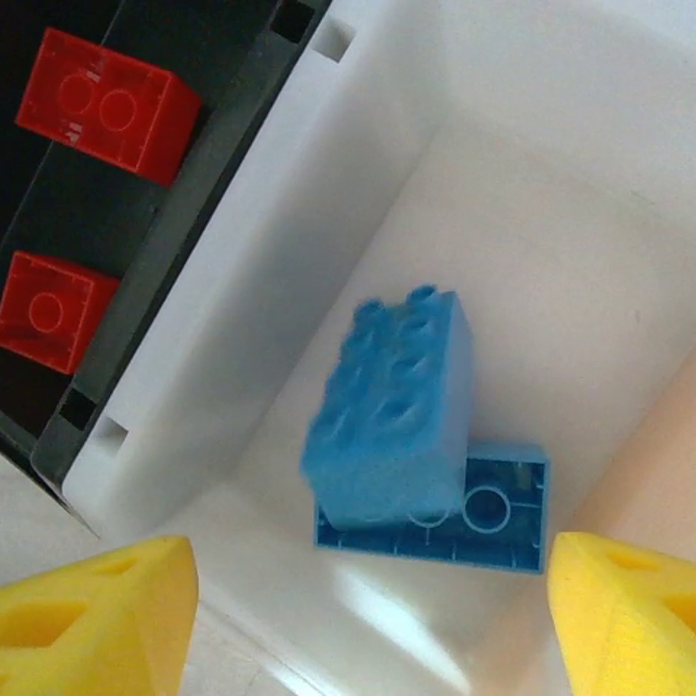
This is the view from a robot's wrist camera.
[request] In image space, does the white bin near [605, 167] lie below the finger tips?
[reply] No.
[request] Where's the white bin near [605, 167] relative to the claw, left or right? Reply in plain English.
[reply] Measured against the claw, the white bin near [605, 167] lies right.
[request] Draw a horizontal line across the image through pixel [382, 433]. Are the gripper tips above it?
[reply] No.
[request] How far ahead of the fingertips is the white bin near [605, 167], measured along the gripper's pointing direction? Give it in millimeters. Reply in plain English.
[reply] Looking down the gripper's axis, the fingertips are behind the white bin near [605, 167] by 93 mm.
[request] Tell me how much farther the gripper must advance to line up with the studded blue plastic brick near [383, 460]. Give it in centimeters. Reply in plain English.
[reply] The studded blue plastic brick near [383, 460] lies ahead of the gripper tips, along the gripper axis, by 3.5 cm.
